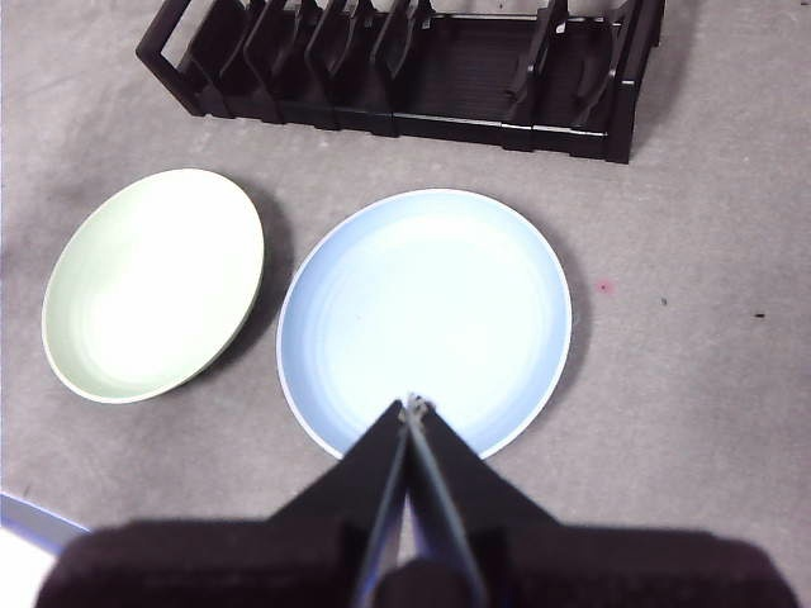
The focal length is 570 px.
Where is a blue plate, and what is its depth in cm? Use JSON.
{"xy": [426, 317], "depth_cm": 40.1}
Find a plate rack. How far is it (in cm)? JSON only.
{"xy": [406, 63], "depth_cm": 47.8}
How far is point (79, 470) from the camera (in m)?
0.432
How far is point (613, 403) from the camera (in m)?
0.346
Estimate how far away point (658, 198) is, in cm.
38.7
